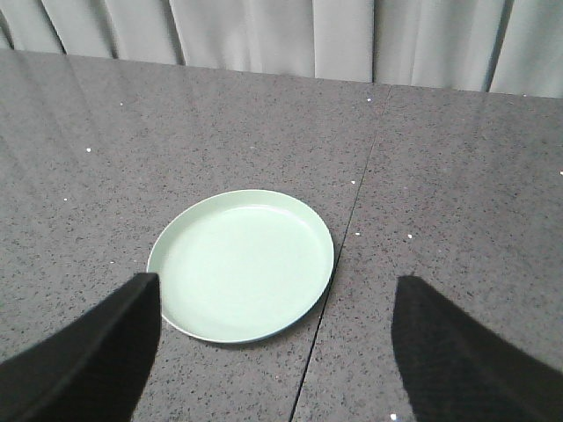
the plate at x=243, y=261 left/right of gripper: left
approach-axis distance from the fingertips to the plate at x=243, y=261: 300 millimeters
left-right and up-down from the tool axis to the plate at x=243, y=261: left: 36 millimeters, down: 158 millimeters
